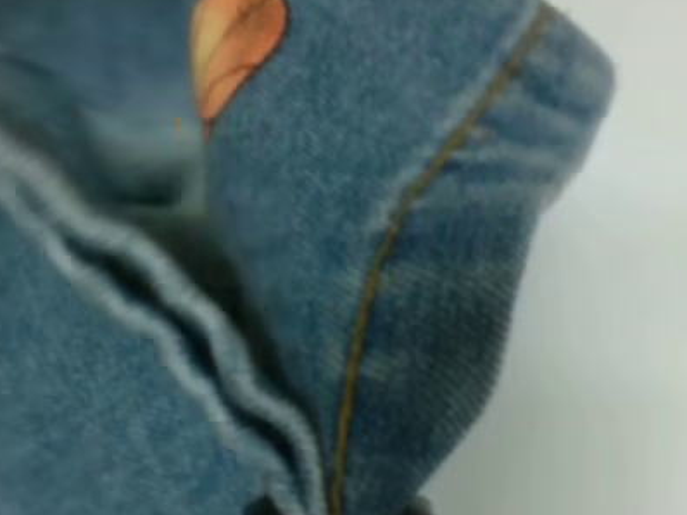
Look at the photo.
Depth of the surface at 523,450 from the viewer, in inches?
15.3 inches.
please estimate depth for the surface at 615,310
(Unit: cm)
Estimated at 40.7 centimetres.
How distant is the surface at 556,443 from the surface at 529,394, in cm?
About 2.4 centimetres, straight-line.
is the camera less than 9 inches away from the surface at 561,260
No.
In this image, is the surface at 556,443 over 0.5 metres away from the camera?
No.
